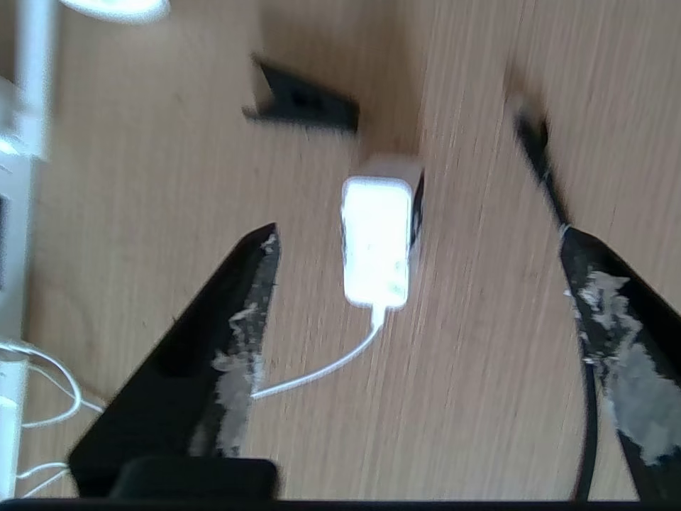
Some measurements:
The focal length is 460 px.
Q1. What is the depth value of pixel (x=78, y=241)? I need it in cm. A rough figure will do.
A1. 30

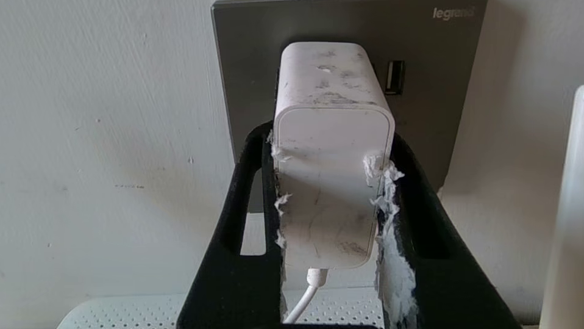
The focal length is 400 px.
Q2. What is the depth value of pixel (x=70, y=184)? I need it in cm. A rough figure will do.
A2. 19

